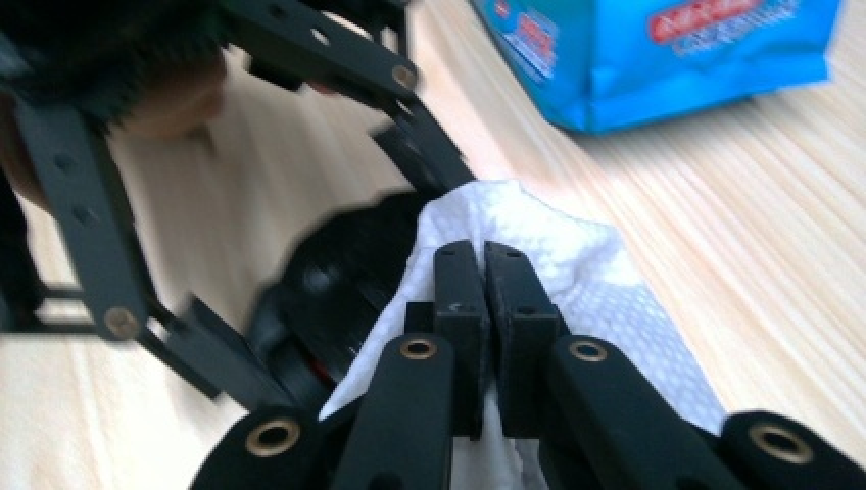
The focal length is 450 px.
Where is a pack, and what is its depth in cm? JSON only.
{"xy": [623, 64], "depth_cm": 15.7}
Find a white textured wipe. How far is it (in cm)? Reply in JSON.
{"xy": [572, 248], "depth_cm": 9.8}
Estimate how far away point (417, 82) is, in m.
0.122
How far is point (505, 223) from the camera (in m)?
0.096
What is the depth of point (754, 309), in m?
0.157
